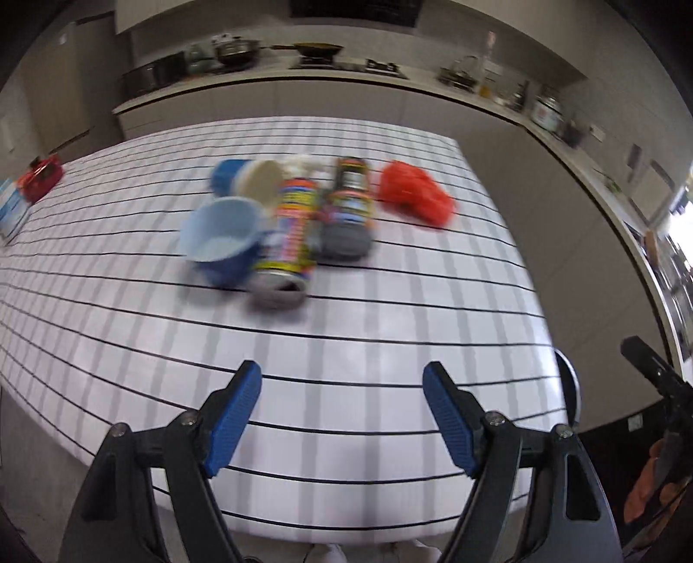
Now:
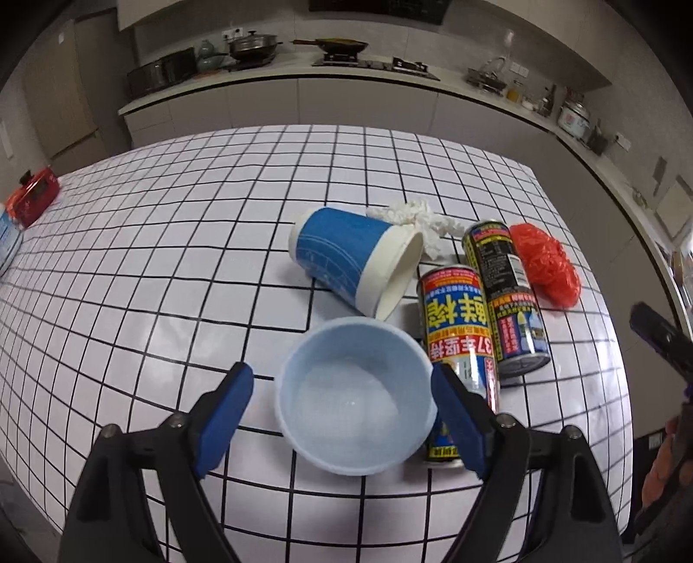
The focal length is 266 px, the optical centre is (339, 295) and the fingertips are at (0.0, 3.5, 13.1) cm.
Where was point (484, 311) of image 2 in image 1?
[310, 199]
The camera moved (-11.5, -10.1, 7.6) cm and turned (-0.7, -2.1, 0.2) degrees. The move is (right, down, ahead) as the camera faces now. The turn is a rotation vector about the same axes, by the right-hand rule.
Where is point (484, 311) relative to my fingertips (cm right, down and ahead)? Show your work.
Match in image 1: (310, 199)
Lens distortion: too large to triangulate
Depth: about 15.8 cm
Right of the camera: about 9.6 cm
Down from the camera: about 1.1 cm
Offset = (right, down, depth) - fingertips = (9.6, 1.1, 15.8) - (0.0, 3.5, 13.1) = (9.6, -2.4, 2.7) cm
Would closing now pinch that exact spot? no
